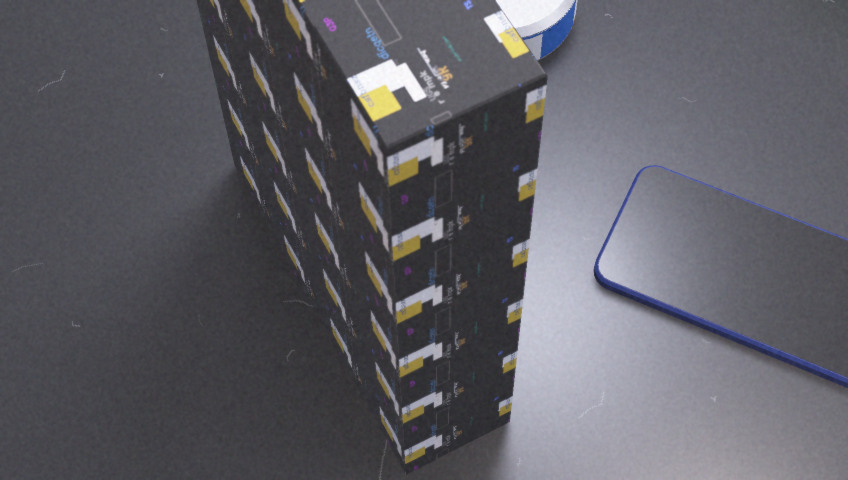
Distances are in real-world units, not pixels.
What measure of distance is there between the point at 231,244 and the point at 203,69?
0.111 meters

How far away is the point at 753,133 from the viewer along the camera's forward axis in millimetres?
819

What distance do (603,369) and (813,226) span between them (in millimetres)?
134

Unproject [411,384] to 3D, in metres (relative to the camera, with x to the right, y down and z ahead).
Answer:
(-0.005, 0.060, 0.638)

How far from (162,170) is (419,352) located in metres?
0.254

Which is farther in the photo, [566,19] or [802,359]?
[566,19]

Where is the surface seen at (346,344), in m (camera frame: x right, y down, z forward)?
(-0.037, 0.049, 0.722)

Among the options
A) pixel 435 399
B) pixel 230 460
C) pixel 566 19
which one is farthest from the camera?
pixel 566 19

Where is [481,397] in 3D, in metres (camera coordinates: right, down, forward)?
(0.026, 0.071, 0.693)

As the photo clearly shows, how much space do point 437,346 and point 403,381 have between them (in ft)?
0.080

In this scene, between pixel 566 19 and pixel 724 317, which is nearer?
pixel 724 317

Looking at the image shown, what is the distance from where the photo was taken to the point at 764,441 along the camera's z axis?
736 mm

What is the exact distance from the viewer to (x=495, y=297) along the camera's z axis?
60.6cm

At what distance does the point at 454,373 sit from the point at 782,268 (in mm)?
210

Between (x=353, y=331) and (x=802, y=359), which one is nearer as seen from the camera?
(x=353, y=331)

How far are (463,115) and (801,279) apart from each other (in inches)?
13.68

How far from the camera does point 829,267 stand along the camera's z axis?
771 mm

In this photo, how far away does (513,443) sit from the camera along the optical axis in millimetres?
737

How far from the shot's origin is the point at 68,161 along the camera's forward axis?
32.06 inches

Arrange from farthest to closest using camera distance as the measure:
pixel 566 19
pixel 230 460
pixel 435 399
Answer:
pixel 566 19 > pixel 230 460 > pixel 435 399

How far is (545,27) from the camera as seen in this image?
2.671ft

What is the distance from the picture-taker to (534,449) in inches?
28.96

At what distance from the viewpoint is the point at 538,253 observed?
786 mm
